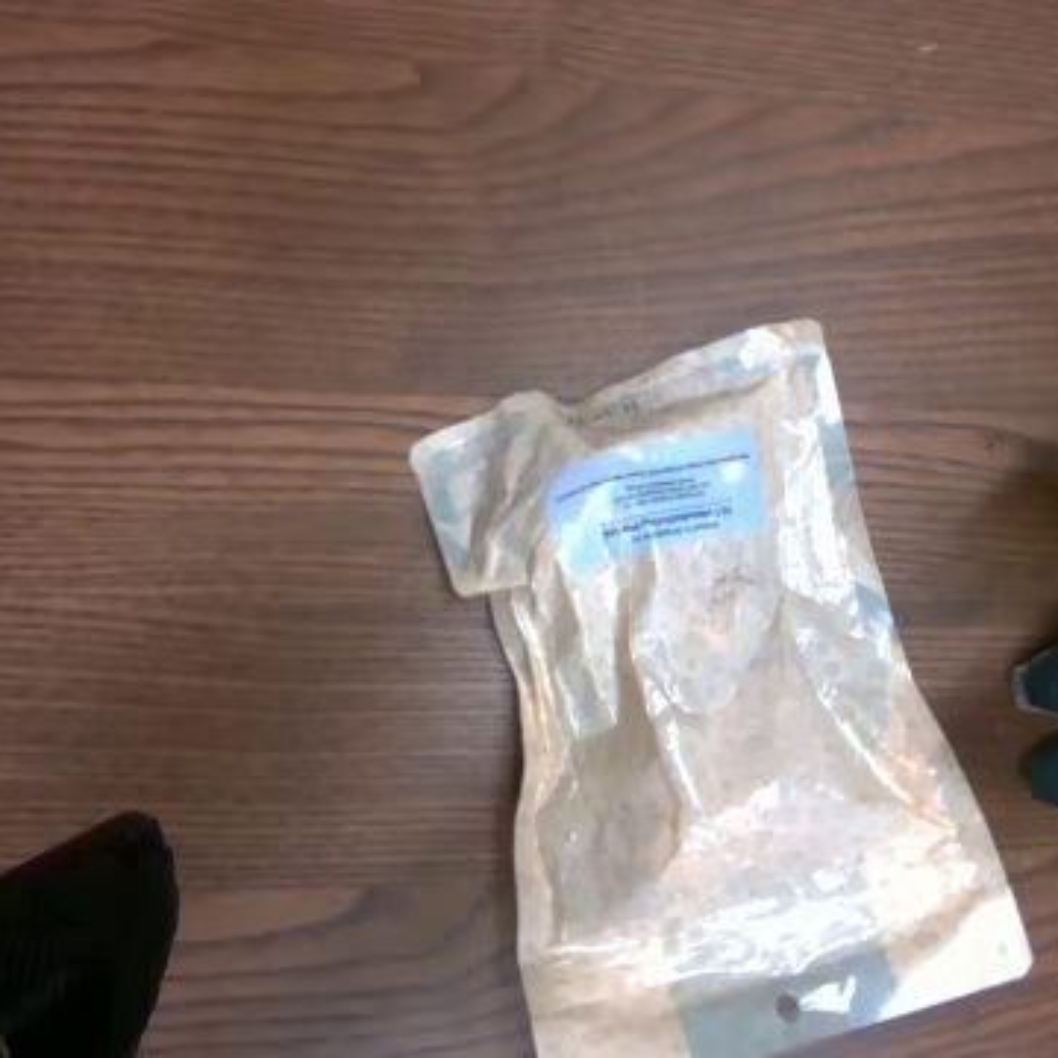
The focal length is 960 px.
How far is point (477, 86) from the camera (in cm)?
34.4
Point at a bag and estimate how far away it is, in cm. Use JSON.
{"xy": [768, 900], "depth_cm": 29.7}
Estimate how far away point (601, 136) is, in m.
0.351
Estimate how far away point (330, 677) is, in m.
0.312
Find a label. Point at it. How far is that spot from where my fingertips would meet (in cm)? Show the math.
Where the fingertips would meet: pixel (650, 869), depth ≈ 9.5 cm
Label: pixel (659, 495), depth ≈ 30.6 cm
Ahead = object depth − fingertip depth = 30.6 − 9.5 = 21.1 cm
Right of the fingertips ≈ 0.1 cm
Down from the fingertips ≈ -4.5 cm
Straight-line distance = √(ahead² + right² + down²) = √(21.1² + 0.1² + (-4.5)²) = 21.6 cm
